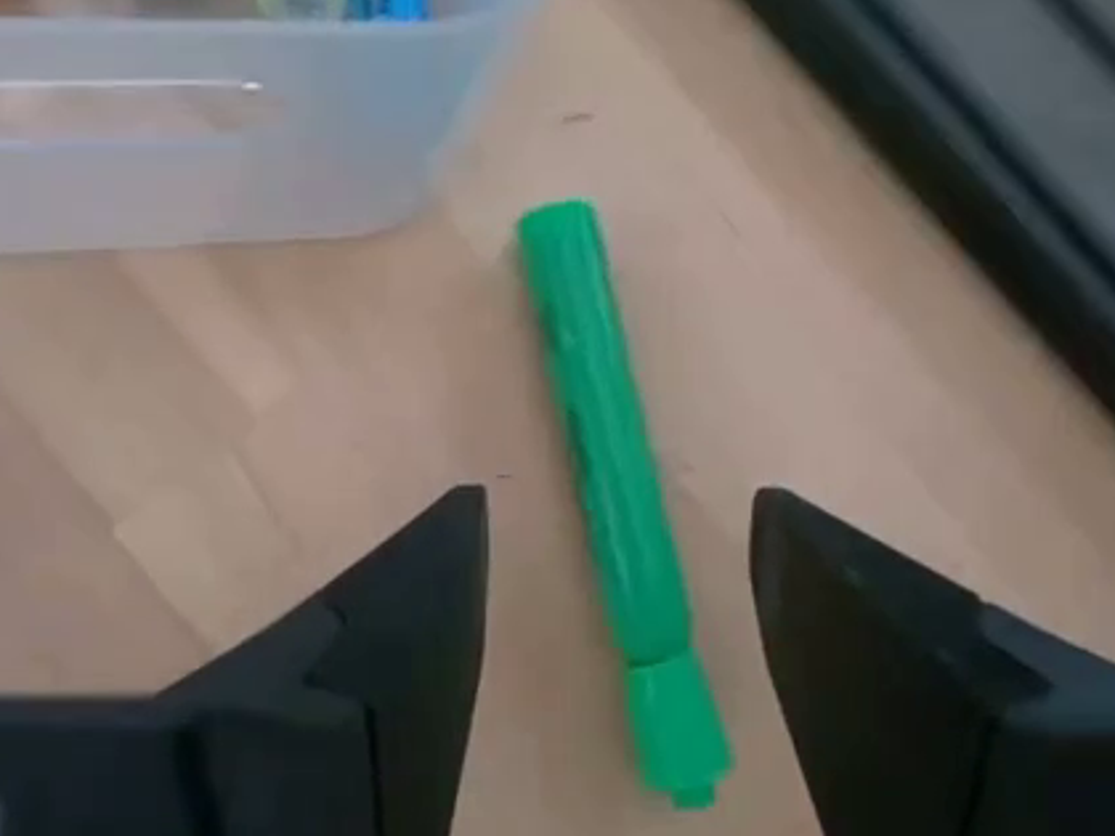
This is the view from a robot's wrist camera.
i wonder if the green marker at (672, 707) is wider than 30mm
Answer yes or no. No.
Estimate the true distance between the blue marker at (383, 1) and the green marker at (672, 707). roughly 154mm
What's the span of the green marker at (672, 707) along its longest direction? It measures roughly 124mm.
